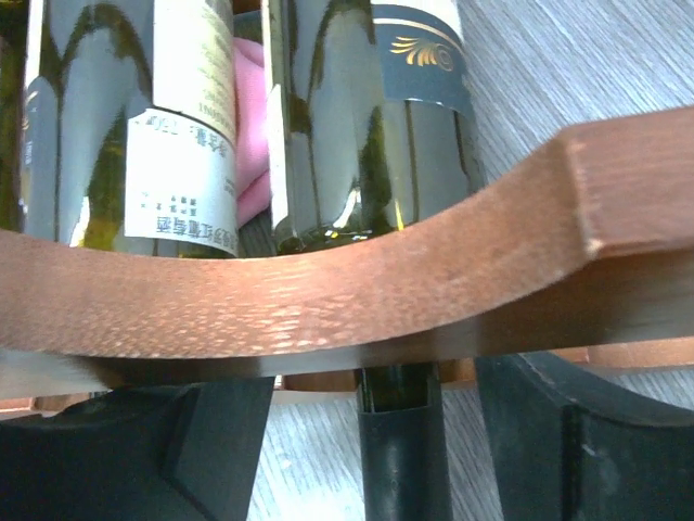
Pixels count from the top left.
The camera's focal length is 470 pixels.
Q1. Tallying items from right to left across the image, does the wine bottle at (373, 165) get tallied before the scalloped rail at (680, 205)?
A1. No

Q2. If the scalloped rail at (680, 205) and the wine bottle at (373, 165) swapped places, which way would the scalloped rail at (680, 205) have to move across the image, left or right?
A2. Left

Q3. If the scalloped rail at (680, 205) and the wine bottle at (373, 165) were towed in a line straight toward the camera, would the scalloped rail at (680, 205) be in front?
A3. Yes

